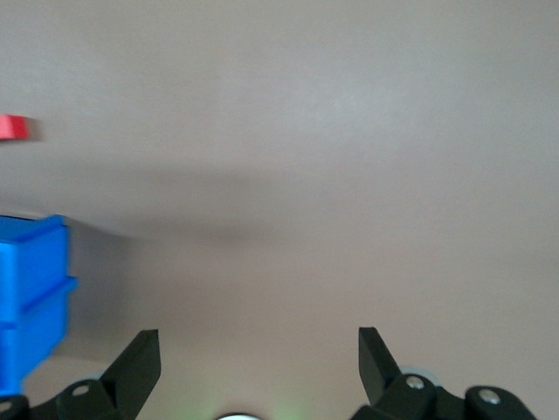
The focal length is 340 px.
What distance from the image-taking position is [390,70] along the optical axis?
0.533 meters

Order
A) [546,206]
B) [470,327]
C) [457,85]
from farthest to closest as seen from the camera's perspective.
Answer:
[470,327], [546,206], [457,85]

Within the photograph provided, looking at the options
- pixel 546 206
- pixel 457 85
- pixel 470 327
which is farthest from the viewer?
pixel 470 327

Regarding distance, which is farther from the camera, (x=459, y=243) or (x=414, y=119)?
(x=459, y=243)

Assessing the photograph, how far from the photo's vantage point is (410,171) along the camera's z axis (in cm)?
56.8

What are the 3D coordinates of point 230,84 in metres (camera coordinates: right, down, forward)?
(-0.083, -0.204, 0.542)

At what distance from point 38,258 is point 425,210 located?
638 millimetres

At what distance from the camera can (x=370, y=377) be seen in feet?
0.427

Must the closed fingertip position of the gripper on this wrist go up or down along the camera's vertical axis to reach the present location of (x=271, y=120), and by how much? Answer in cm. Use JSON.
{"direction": "up", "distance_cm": 20.9}

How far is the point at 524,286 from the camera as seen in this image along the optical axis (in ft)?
2.004

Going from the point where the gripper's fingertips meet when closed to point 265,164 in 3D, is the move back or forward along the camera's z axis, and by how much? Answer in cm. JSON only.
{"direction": "forward", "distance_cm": 40.6}

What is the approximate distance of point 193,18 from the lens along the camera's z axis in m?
0.521

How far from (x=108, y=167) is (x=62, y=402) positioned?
0.546m

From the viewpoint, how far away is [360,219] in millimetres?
588

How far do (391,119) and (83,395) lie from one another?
1.801ft

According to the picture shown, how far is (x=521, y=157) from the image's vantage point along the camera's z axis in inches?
22.04

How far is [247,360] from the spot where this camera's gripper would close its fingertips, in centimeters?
54.4

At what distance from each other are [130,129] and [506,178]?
2.091ft

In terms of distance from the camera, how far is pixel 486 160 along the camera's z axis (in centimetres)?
56.2

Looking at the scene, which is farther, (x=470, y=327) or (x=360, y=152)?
(x=470, y=327)

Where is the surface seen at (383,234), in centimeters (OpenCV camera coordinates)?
(17.8, 4.0, 59.4)

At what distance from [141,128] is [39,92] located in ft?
0.568

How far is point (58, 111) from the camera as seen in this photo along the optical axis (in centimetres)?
55.6

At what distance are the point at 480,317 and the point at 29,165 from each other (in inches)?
33.64

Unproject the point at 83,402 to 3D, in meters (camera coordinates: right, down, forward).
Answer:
(-0.058, 0.056, 0.098)

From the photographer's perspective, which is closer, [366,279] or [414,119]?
[414,119]

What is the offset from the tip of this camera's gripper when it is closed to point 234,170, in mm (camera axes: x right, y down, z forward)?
(-69, -129, 409)
